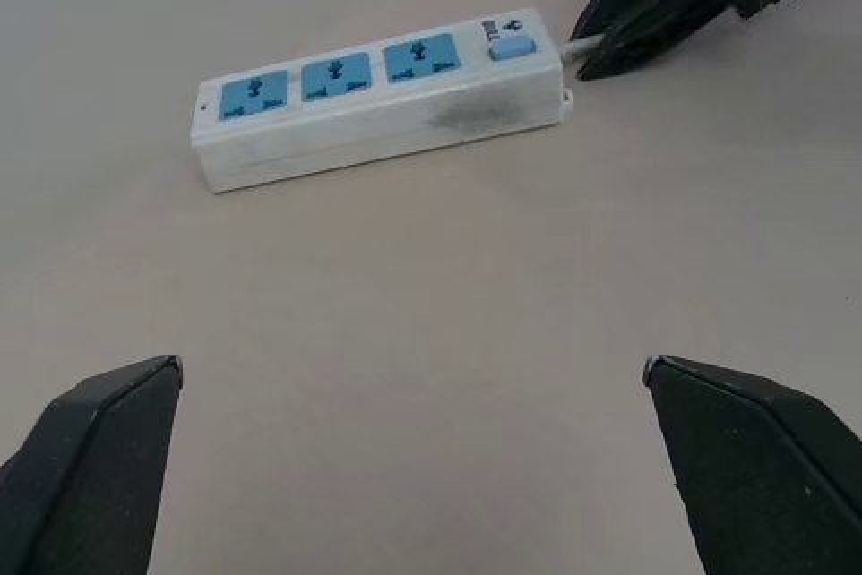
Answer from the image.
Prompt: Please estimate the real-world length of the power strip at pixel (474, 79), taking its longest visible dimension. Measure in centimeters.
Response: 16.9 centimeters

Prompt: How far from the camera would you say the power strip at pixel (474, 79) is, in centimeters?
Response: 31.2 centimeters

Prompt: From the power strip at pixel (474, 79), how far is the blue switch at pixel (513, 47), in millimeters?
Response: 23 millimeters

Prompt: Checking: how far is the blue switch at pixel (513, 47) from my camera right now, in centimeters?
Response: 31.3 centimeters

